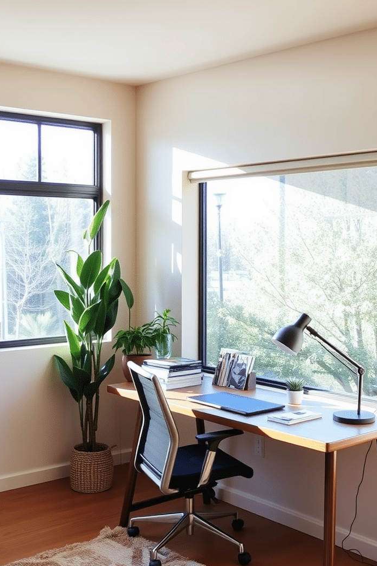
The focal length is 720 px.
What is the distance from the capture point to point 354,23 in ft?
11.1

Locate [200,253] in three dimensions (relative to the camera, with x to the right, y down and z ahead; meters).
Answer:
(0.08, -0.19, 4.68)

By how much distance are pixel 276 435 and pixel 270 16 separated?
1891 mm

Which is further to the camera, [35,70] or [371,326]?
[35,70]

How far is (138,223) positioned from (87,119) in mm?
765

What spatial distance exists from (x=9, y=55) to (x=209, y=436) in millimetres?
2437

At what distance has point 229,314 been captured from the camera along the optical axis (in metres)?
4.49

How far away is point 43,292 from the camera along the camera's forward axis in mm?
4697

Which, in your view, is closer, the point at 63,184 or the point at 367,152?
the point at 367,152

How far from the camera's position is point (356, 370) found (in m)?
3.53

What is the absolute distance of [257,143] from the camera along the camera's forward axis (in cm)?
404

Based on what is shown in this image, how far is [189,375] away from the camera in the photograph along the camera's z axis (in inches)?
159

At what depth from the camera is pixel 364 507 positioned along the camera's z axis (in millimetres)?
3501

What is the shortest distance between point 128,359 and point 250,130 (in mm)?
1511

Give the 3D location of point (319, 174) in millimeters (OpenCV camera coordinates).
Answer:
(704, -584, 3868)

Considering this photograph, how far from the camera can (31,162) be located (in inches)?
182

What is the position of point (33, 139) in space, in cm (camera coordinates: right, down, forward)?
(-98, -91, 462)

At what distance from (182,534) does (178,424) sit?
0.96 m

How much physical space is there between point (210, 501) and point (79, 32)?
106 inches

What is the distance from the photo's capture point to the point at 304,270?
3.97 meters

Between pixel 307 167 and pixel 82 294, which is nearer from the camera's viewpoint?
pixel 307 167
